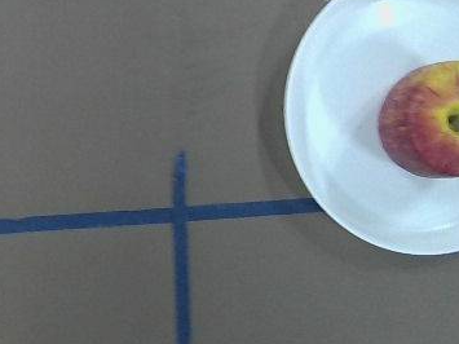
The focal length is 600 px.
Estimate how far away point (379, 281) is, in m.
0.394
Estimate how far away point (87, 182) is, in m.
0.381
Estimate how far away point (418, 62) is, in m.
0.400
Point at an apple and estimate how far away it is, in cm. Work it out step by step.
Position in the image: (449, 115)
Opposite edges: (447, 61), (447, 176)
Size in pixels = 176 - 61 = 115 px
Real size ≈ 6.6 cm
Depth = focal length · real size / size in pixels = 600 · 6.6 / 115 = 34.4 cm
